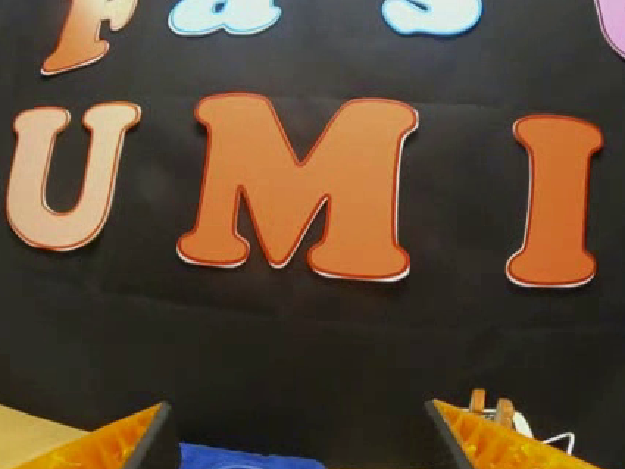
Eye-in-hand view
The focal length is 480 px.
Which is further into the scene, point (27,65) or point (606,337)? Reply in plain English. Of the pair point (27,65) and point (606,337), the one farther out is point (27,65).
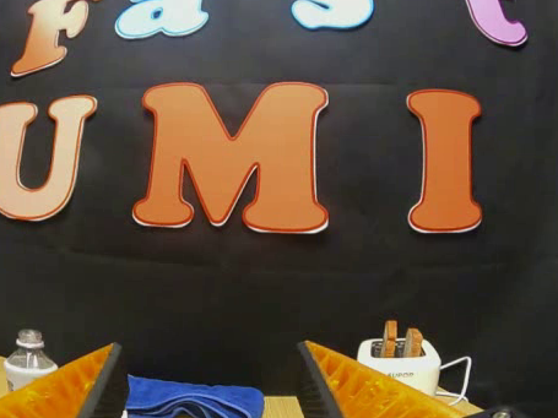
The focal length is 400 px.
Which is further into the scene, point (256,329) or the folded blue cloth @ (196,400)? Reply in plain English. Of the pair point (256,329) and the folded blue cloth @ (196,400), the one farther out is point (256,329).
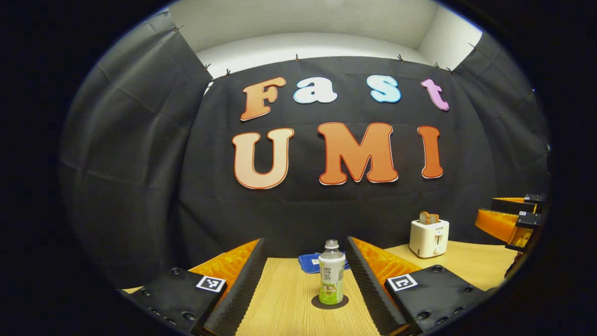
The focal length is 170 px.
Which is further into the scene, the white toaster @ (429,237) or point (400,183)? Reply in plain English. Of the pair the white toaster @ (429,237) and point (400,183), the one farther out is point (400,183).
